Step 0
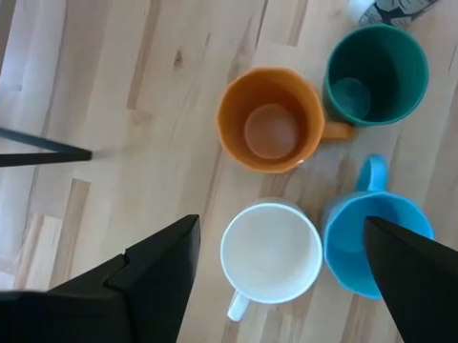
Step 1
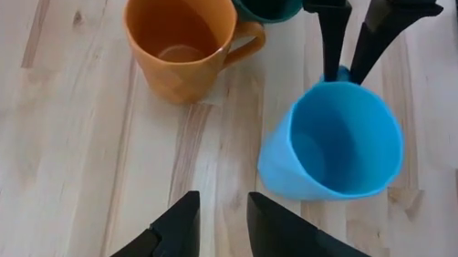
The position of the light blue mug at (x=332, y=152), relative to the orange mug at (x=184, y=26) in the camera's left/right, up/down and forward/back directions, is 6 inches right, 5 inches down and 0 inches back.
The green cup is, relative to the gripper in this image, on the right.
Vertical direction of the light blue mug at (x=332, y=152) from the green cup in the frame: down
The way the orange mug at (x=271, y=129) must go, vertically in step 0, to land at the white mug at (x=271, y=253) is down.
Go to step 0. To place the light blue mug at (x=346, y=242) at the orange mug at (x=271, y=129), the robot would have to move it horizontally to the left in the image.
